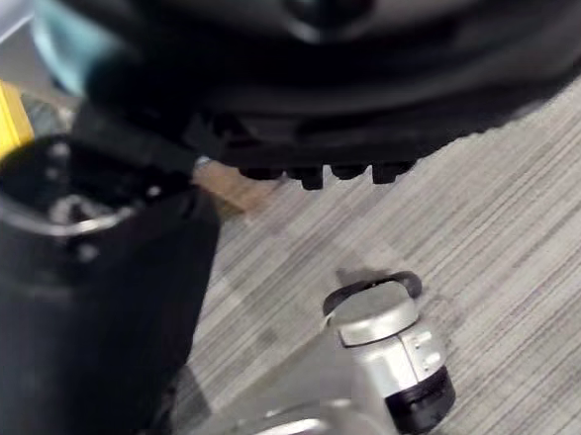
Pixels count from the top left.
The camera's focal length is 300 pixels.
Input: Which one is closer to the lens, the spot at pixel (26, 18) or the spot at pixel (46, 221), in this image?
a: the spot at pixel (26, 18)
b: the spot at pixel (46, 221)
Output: b
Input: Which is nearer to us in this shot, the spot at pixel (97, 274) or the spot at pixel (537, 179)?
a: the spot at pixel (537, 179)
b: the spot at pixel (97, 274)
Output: b
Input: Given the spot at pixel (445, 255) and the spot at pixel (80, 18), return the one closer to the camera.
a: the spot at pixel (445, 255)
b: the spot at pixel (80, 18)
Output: b
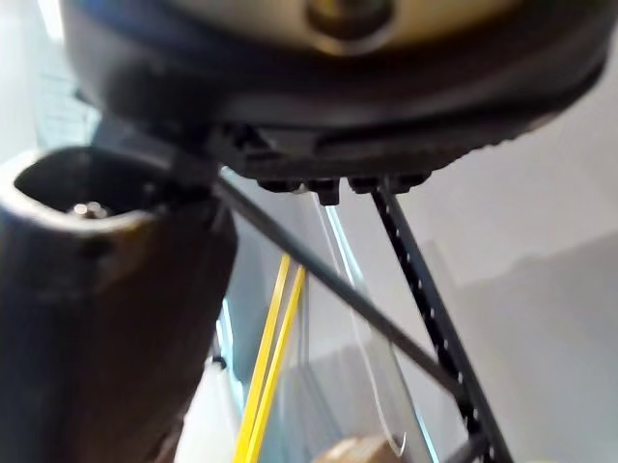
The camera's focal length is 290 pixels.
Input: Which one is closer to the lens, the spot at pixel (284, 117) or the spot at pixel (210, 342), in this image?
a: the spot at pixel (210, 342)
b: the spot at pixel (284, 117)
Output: b
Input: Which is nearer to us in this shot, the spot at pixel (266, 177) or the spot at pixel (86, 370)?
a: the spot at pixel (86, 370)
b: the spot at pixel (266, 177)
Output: a
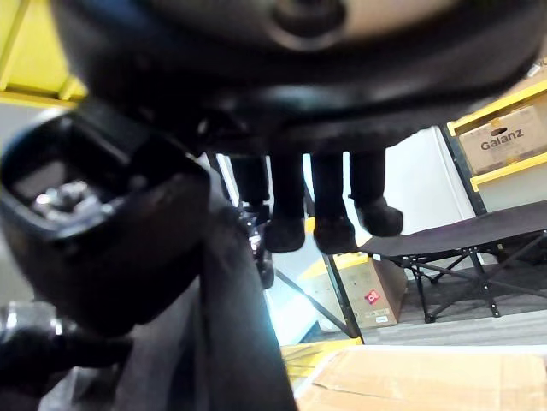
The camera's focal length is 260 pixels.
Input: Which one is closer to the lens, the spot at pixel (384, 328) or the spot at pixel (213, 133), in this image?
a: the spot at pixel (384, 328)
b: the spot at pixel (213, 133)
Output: b
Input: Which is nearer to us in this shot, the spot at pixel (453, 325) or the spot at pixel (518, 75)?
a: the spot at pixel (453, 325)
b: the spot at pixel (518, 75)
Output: b
